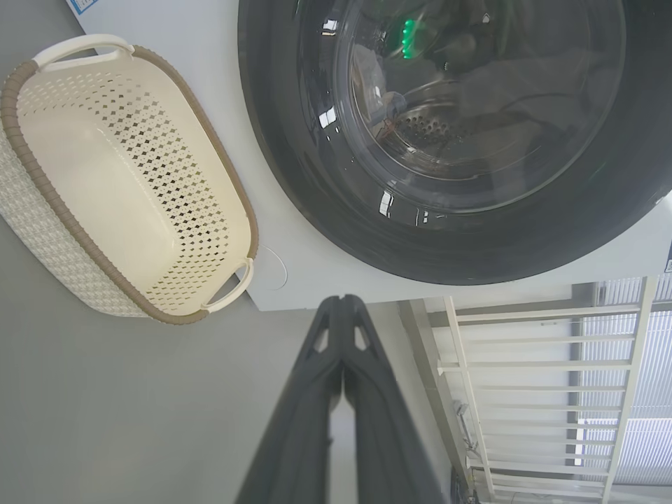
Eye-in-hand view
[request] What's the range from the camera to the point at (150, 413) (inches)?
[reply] 17.6
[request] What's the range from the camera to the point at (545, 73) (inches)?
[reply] 13.3
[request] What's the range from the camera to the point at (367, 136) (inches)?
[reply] 16.6
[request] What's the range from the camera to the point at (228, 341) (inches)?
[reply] 23.4
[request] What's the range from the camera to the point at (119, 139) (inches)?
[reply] 17.8
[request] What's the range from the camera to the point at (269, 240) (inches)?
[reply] 20.9
